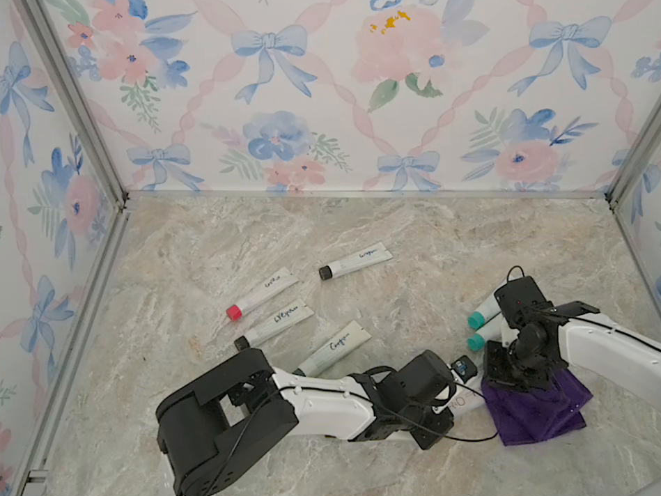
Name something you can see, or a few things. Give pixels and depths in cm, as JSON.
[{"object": "white tube black cap", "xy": [379, 254], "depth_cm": 111.4}, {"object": "white tube dark cap", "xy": [295, 313], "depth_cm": 102.3}, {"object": "white tube", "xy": [355, 336], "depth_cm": 99.3}]
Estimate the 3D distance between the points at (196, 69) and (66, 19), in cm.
23.4
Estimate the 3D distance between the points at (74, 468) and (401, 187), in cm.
87.5
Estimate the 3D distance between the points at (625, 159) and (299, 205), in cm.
75.5
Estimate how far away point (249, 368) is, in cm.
52.2
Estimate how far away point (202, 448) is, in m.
0.485
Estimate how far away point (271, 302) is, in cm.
104.4
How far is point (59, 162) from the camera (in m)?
1.030
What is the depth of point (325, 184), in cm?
125.2
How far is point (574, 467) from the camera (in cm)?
84.8
